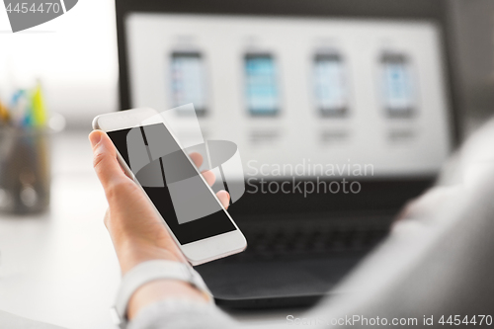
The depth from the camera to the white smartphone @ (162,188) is 376 mm.
